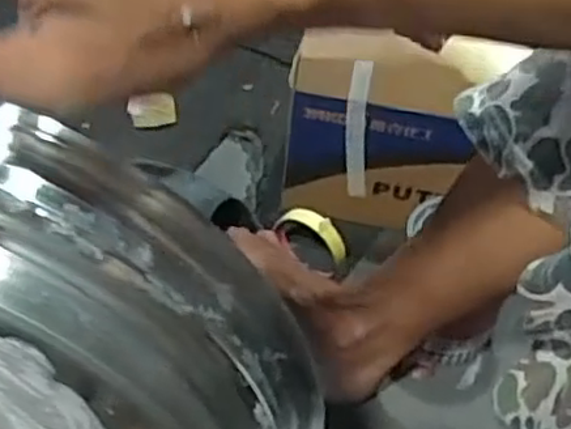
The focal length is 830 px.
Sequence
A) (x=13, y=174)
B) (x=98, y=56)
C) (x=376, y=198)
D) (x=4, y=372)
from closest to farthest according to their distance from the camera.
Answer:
(x=98, y=56), (x=4, y=372), (x=13, y=174), (x=376, y=198)

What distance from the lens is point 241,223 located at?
0.831 metres

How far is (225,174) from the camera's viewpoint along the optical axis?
99.1cm

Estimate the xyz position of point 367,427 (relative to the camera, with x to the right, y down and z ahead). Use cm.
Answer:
(7.4, 19.3, 76.4)

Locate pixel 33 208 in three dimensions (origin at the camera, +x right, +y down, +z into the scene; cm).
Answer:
(-11.3, -0.3, 36.7)

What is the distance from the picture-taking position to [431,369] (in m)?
0.816

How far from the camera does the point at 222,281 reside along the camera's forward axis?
41.5 centimetres

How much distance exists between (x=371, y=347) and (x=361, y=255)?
0.224 m

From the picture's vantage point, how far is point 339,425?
0.760m

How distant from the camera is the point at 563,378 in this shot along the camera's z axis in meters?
0.609

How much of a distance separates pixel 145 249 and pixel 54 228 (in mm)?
44

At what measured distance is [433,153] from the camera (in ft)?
2.825

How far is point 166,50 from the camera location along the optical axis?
259 mm

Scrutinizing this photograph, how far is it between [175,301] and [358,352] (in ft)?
1.165

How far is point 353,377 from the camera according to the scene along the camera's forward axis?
74.8 cm

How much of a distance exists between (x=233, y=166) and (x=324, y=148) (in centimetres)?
16.6

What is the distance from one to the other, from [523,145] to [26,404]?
0.348 metres

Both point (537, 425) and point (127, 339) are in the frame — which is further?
point (537, 425)

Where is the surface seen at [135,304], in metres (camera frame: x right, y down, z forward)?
(-0.070, 0.041, 0.381)

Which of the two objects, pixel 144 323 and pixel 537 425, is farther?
pixel 537 425

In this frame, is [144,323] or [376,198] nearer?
[144,323]

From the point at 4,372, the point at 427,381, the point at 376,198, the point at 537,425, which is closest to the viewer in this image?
the point at 4,372

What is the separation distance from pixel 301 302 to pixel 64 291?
40.6 centimetres
